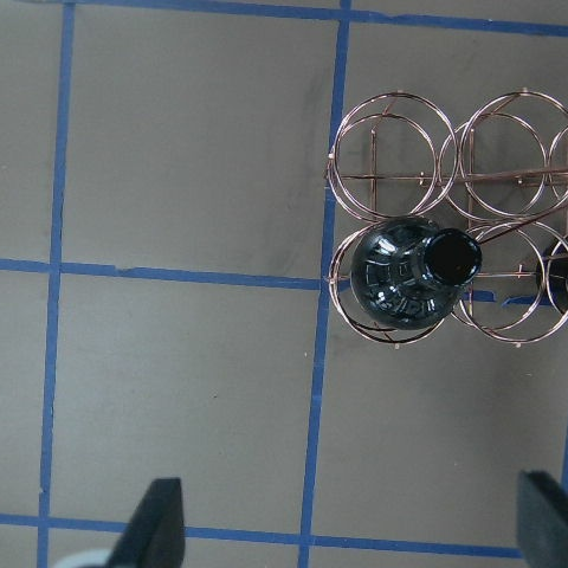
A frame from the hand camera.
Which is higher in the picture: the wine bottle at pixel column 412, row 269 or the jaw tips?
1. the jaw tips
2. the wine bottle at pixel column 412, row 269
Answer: 2
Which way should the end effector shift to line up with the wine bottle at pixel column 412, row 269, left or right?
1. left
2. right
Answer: 2
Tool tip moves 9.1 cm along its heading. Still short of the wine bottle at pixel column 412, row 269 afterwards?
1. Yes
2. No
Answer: 1
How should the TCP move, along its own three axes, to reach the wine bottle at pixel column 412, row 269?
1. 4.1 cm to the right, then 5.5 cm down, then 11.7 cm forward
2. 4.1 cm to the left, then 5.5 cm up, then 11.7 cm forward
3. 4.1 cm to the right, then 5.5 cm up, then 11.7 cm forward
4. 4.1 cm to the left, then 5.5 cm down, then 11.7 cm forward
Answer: 3
